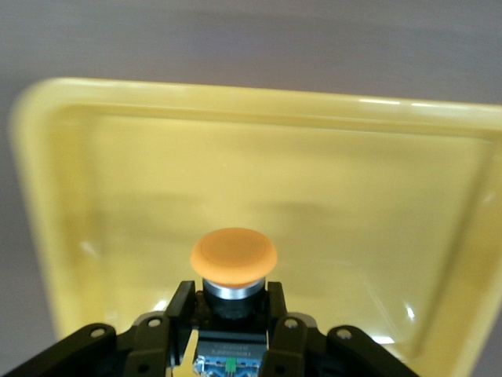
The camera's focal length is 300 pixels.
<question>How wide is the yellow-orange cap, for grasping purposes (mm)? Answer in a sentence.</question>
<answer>The width across the yellow-orange cap works out to 40 millimetres.</answer>
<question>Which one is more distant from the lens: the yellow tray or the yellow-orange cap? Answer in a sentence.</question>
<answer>Between the yellow-orange cap and the yellow tray, the one that lies farther from the camera is the yellow tray.</answer>
